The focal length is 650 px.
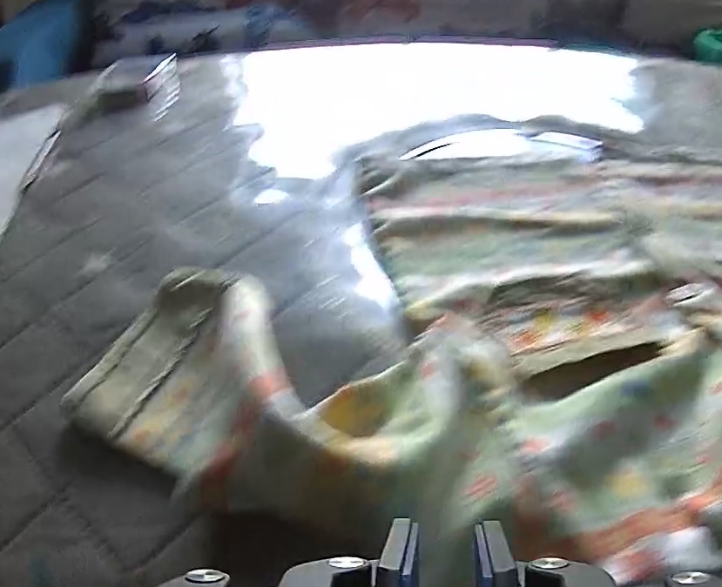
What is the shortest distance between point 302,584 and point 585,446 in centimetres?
17.9

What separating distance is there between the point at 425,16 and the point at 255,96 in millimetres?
1327

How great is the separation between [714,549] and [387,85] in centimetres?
46.0

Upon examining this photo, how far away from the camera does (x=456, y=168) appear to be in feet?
1.409

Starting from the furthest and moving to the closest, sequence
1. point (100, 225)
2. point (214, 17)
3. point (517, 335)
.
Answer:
point (214, 17) → point (100, 225) → point (517, 335)

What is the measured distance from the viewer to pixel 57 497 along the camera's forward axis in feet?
0.765

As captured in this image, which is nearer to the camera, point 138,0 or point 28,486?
point 28,486

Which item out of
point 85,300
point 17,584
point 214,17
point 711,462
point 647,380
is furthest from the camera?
point 214,17

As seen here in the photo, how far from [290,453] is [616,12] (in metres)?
2.049

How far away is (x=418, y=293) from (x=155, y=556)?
0.178 m

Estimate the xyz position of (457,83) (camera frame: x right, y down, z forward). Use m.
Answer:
(0.082, -0.191, 0.559)

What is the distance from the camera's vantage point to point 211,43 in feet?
5.076

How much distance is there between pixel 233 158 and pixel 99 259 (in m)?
0.130

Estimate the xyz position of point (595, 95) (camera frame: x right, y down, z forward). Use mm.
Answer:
(209, -188, 551)

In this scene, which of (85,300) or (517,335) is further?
(85,300)

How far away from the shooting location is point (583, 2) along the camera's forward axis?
180.4 centimetres

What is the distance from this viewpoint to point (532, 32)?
5.601 feet

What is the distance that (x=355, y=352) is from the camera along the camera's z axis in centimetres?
29.3

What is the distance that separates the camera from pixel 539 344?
290 millimetres

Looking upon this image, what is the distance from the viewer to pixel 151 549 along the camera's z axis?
8.48 inches

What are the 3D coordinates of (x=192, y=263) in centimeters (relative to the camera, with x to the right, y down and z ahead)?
(-9.3, -1.8, 35.0)

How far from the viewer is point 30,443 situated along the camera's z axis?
25.4cm

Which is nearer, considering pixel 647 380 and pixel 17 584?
pixel 17 584
